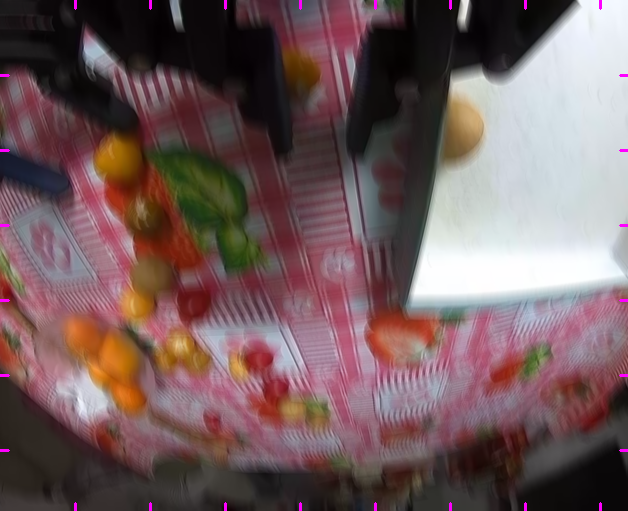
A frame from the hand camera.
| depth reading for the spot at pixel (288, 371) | 24.9 cm. |
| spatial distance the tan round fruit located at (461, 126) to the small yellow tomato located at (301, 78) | 6.5 cm. |
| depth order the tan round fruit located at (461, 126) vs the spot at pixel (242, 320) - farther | The spot at pixel (242, 320). |
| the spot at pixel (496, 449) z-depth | 218.3 cm. |
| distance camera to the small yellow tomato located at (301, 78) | 10.8 cm. |
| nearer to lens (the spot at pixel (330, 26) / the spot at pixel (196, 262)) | The spot at pixel (330, 26). |
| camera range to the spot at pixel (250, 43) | 6.2 cm. |
